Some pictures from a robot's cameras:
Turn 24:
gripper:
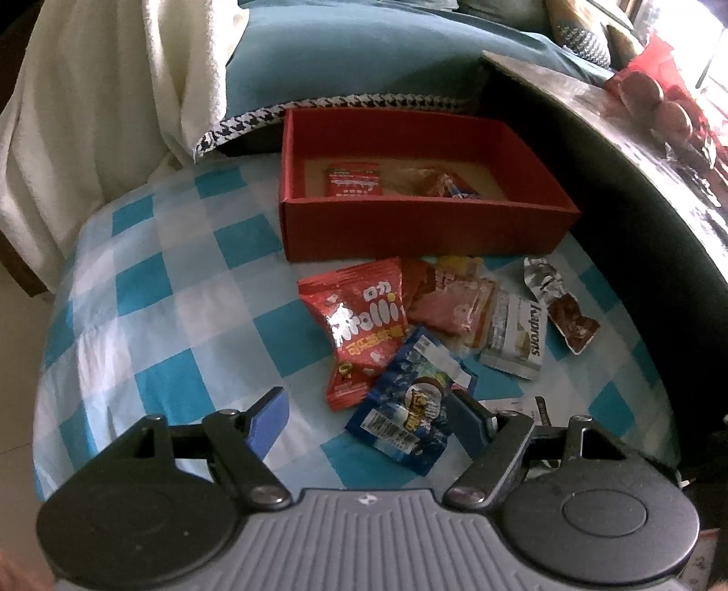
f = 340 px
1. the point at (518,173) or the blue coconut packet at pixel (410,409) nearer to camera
The blue coconut packet at pixel (410,409).
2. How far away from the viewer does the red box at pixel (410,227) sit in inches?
10.8 inches.
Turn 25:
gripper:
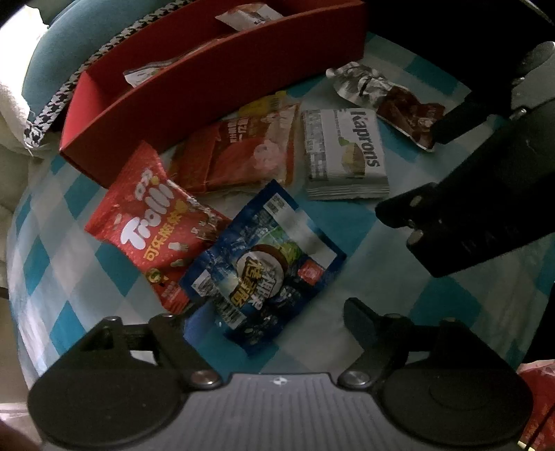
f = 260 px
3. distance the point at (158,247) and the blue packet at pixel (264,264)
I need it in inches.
2.7 inches.
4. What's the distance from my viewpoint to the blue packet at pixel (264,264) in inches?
5.9 inches.
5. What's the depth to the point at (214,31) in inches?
10.0 inches.
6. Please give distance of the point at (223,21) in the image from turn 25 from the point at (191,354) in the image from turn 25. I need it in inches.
14.0 inches.
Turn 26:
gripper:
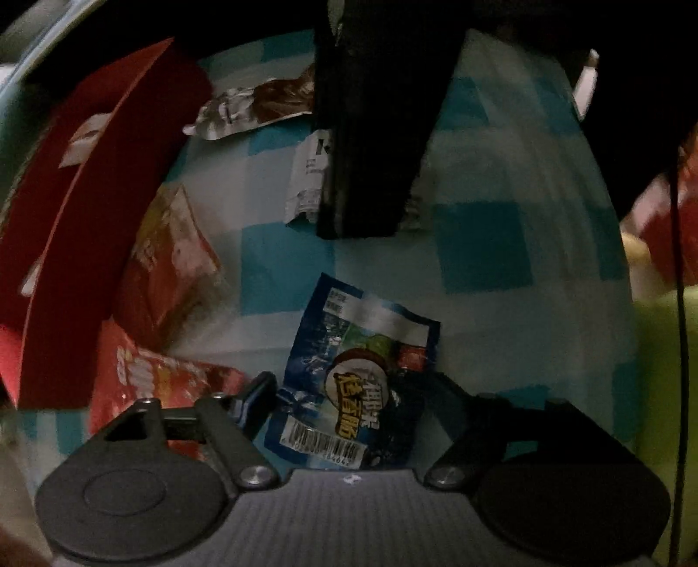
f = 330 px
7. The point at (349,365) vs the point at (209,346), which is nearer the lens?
The point at (349,365).
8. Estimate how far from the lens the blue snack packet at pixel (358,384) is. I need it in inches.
5.6 inches.
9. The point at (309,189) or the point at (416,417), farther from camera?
The point at (309,189).
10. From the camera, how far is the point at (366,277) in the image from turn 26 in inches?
6.6 inches.
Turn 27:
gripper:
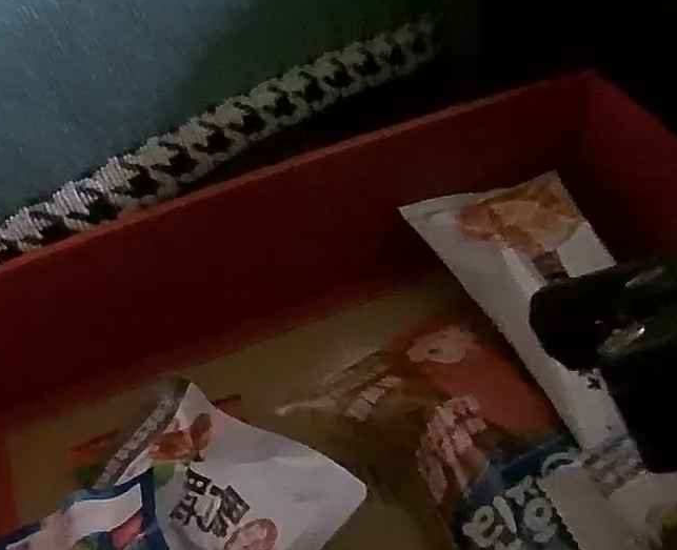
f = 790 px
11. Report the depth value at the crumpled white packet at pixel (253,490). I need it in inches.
8.7 inches.
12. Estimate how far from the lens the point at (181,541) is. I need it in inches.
8.6 inches.
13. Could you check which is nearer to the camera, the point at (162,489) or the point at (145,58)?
The point at (162,489).
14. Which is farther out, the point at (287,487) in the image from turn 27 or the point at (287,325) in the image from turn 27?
The point at (287,325) in the image from turn 27.
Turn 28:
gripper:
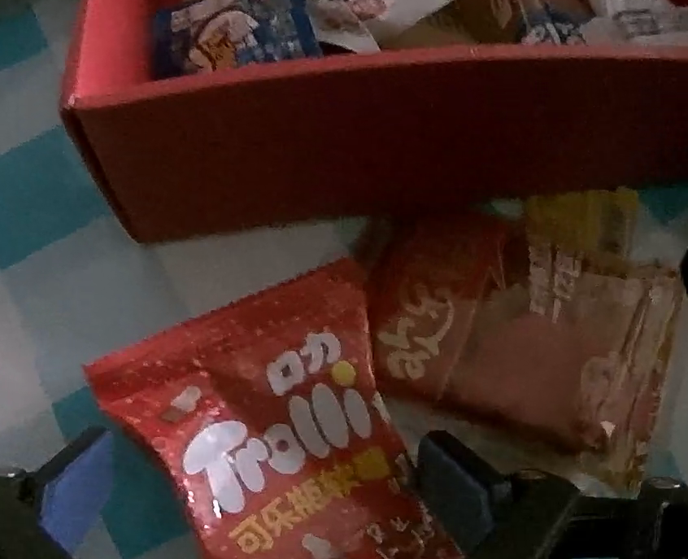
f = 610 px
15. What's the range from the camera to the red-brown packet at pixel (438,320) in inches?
7.0 inches.
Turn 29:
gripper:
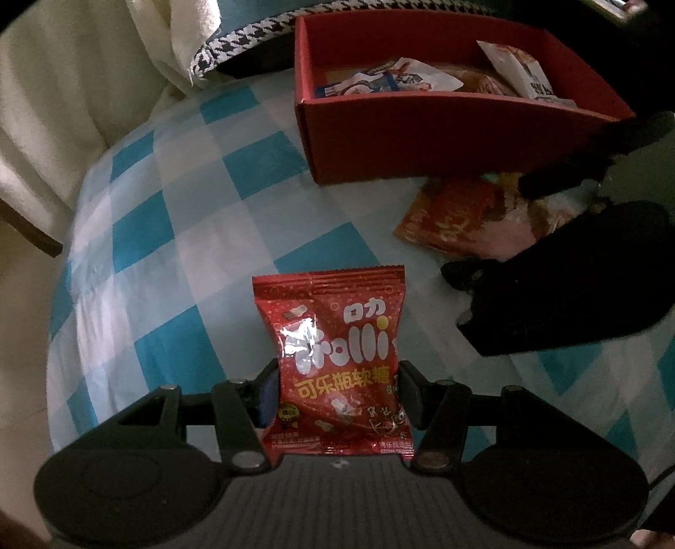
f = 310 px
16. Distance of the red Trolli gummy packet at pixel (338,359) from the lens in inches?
5.6 inches.
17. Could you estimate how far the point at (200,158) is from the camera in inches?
8.9 inches.
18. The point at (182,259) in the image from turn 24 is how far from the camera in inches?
11.0 inches.
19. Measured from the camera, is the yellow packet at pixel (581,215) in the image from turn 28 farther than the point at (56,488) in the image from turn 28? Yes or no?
Yes.
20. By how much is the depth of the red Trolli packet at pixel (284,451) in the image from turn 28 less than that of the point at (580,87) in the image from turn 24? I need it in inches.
9.9 inches.
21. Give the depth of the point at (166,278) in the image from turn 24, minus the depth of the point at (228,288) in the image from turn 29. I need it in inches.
3.1 inches.
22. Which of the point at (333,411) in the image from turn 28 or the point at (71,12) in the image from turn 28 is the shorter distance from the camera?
The point at (333,411) in the image from turn 28.
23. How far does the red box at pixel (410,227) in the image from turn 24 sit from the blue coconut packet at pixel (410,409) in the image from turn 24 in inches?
5.7 inches.
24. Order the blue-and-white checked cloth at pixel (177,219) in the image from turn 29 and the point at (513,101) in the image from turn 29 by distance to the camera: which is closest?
The point at (513,101) in the image from turn 29.
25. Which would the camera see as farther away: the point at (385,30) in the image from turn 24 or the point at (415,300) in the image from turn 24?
The point at (385,30) in the image from turn 24.
